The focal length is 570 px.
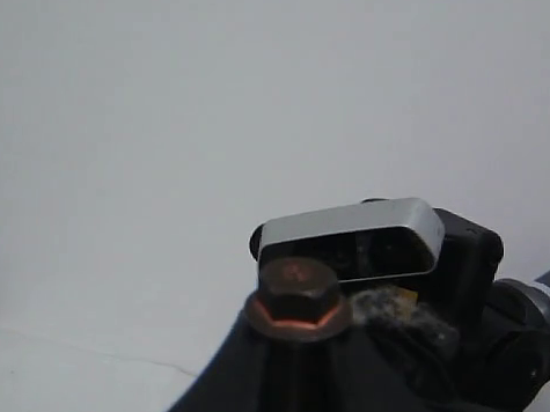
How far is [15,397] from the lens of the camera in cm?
64.8

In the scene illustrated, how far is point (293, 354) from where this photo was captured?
95 mm

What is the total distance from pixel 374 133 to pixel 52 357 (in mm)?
480

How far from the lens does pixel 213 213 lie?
2.072 ft

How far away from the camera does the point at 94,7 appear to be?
1.856ft

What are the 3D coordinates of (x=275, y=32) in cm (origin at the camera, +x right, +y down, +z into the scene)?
(0.0, -16.6, 54.3)

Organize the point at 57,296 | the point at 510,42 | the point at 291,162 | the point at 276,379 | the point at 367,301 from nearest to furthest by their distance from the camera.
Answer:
the point at 276,379
the point at 367,301
the point at 510,42
the point at 291,162
the point at 57,296

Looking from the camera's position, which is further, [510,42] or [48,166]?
[48,166]

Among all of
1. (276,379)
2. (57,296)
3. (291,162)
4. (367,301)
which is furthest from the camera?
(57,296)

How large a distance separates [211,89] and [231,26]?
0.066m

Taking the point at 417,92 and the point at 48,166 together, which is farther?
the point at 48,166

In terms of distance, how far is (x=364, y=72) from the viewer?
541mm

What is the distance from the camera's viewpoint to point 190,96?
0.584 meters

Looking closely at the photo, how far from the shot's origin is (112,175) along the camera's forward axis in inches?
25.05

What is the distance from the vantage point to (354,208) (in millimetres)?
232

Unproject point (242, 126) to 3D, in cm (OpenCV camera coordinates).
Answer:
(-3.3, -8.2, 58.6)

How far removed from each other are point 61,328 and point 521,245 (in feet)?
1.789

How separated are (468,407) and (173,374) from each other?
578 mm

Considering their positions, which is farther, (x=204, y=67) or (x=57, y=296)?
(x=57, y=296)

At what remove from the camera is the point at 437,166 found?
564 mm

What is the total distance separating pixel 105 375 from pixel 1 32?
409 mm

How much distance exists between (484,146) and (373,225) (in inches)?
14.43

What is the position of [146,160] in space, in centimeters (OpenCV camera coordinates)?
(-13.9, -5.0, 62.2)
